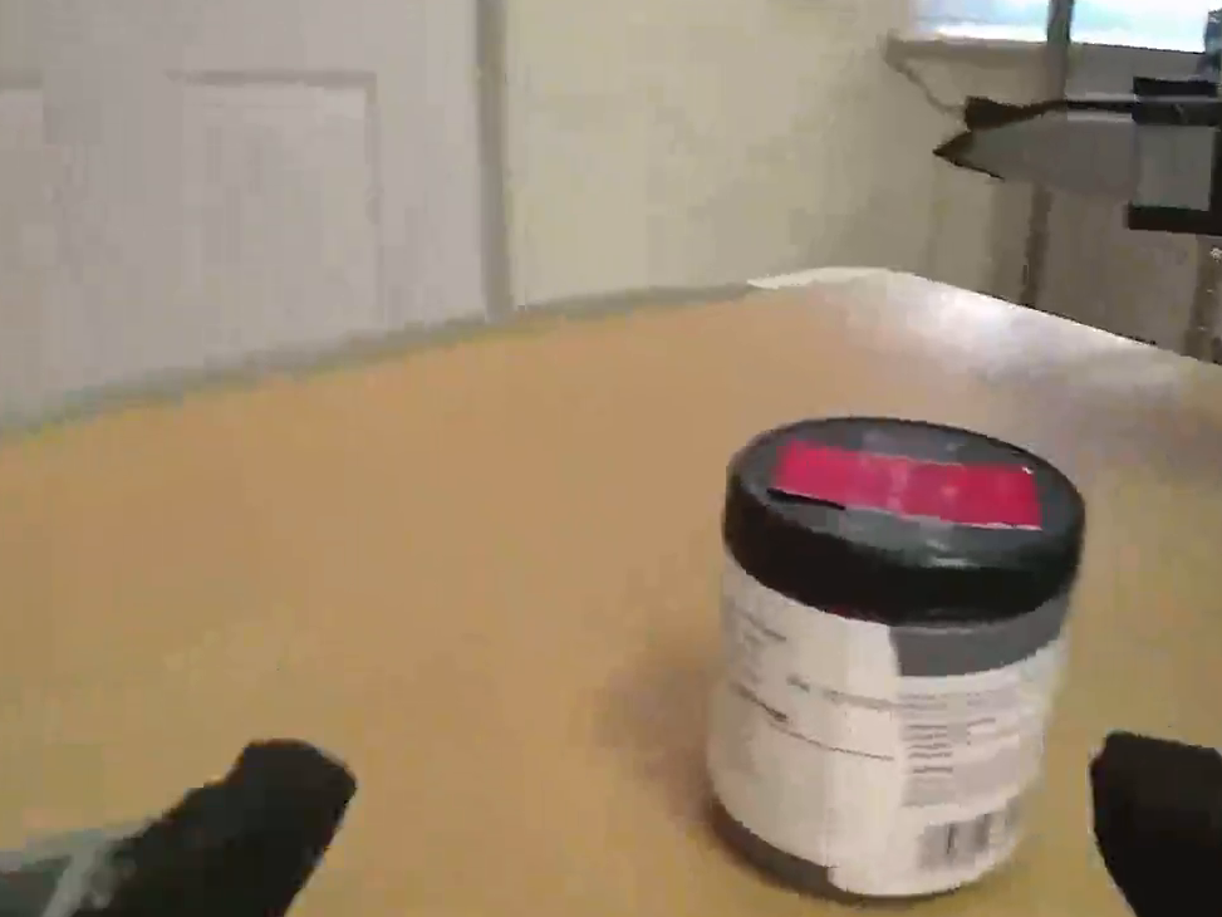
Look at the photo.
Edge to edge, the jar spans 66 mm.
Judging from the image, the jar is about 99 mm long.
